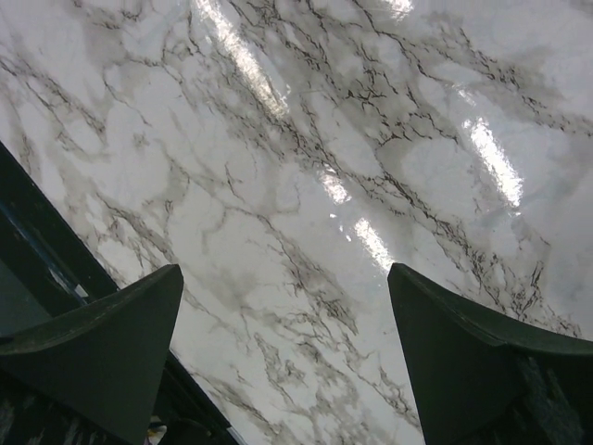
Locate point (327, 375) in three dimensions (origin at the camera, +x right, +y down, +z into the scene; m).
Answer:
(0.028, 0.146, 0.351)

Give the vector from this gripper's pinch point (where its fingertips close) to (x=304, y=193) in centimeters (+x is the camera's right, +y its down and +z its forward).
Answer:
(1.0, -4.4, 13.7)

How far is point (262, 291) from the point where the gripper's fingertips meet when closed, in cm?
19.3

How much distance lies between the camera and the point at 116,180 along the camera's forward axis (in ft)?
1.099

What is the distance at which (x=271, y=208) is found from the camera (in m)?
0.299

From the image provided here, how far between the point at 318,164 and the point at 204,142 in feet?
0.314

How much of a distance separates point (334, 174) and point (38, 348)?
22.6cm

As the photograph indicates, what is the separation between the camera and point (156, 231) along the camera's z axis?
1.130ft

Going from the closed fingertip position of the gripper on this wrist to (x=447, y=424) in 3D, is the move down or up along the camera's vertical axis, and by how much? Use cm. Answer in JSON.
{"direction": "down", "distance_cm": 3.2}

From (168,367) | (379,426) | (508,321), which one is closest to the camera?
(508,321)

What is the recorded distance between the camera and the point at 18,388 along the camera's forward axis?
6.3 centimetres

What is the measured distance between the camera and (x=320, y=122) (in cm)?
26.2

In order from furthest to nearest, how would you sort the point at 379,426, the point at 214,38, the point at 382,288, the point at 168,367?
the point at 168,367, the point at 379,426, the point at 382,288, the point at 214,38

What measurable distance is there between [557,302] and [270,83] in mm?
262

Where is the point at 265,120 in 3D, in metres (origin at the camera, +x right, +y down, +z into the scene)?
(-0.025, -0.078, 0.273)

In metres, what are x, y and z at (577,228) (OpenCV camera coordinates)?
(0.186, 0.003, 0.240)

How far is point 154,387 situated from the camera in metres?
0.121

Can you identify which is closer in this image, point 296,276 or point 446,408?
point 446,408

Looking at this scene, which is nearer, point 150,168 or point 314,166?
point 314,166

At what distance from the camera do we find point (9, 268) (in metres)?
0.428

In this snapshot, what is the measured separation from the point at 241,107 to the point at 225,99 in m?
0.014

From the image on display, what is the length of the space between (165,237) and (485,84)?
288 millimetres

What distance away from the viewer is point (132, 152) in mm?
318

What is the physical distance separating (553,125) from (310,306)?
224mm

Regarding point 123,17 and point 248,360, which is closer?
point 123,17

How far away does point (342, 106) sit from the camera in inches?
9.96

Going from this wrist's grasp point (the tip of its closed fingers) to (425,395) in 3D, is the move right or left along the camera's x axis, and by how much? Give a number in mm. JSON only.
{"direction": "right", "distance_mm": 45}
